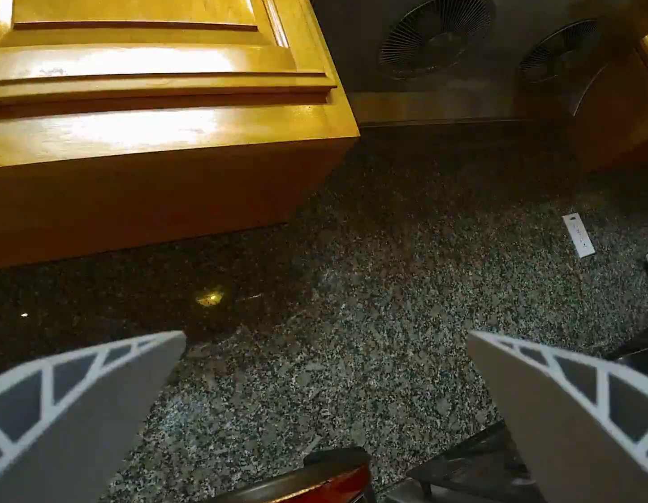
Of the two, point (593, 248) and point (539, 69), which is closest to the camera? Reply in plain English.
Answer: Looks like point (539, 69).
Estimate how far from the lens point (268, 193) is. A rough figure will do. Reply in plain English.
Answer: The camera is 24 in from point (268, 193).
How much more distant than point (576, 471) is point (362, 117)? A rough figure will do. Reply in plain English.
Answer: About 29 in further away.
How far from the camera would you say point (376, 88) is? A rough figure will do. Reply in plain English.
Answer: Approximately 32 in.
I'm checking: point (261, 277) further than 20 in from the camera? (yes/no)
Answer: yes
